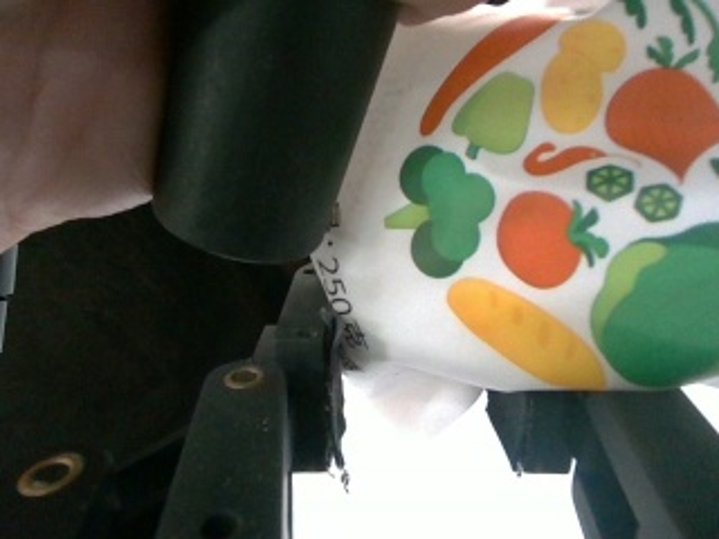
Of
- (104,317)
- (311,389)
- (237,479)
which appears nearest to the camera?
(237,479)

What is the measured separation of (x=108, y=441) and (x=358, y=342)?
958 mm

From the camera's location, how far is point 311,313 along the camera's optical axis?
87mm

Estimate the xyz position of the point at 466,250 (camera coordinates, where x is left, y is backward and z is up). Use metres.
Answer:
(-0.016, -0.073, 0.003)

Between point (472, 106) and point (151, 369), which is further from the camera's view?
point (151, 369)

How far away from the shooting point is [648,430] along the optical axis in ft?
0.198

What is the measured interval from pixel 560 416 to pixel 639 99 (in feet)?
0.153

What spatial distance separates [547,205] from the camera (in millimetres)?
68

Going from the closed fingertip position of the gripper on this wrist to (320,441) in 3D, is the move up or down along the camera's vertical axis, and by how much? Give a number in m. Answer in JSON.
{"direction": "down", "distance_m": 0.021}

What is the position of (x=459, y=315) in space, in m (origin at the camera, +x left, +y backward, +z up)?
(-0.015, -0.075, -0.007)

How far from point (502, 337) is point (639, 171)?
0.029m

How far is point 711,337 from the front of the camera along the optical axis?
6.2cm

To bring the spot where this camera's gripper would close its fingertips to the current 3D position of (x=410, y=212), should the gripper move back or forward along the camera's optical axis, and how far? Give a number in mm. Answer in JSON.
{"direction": "back", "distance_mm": 35}

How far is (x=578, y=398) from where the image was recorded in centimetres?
7.1

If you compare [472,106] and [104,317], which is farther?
[104,317]

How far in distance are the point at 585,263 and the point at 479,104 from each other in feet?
0.090

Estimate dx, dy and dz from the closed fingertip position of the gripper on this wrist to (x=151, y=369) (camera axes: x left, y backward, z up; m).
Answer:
(0.410, -0.832, -0.186)

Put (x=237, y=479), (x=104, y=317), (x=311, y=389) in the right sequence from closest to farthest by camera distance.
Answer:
(x=237, y=479) → (x=311, y=389) → (x=104, y=317)

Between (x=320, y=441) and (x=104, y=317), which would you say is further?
(x=104, y=317)

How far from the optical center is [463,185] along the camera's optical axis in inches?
2.88

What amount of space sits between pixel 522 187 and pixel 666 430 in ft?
0.120

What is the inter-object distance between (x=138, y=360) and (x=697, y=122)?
39.71 inches

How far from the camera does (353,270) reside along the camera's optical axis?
8.2 cm

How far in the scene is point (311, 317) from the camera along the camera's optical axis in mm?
85

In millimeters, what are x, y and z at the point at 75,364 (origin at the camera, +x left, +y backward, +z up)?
(507, -875, -171)

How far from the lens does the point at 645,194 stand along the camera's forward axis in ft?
0.206

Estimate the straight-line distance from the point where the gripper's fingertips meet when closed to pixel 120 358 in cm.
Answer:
94.1
